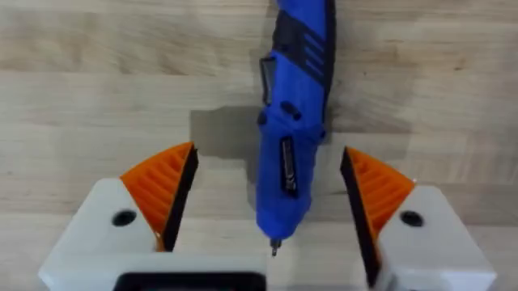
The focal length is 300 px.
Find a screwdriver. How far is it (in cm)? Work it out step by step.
Position in the image: (292, 138)
Edge pixels: (258, 125), (325, 128)
Size in pixels = √((325 − 258)² + (128 − 125)²) = 67 px
Real size ≈ 5.2 cm
Depth = focal length × real size ÷ size in pixels = 300 × 5.2 ÷ 67 = 23.3 cm
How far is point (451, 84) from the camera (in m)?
0.258
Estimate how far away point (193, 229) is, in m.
0.292
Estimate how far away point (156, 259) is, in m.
0.115
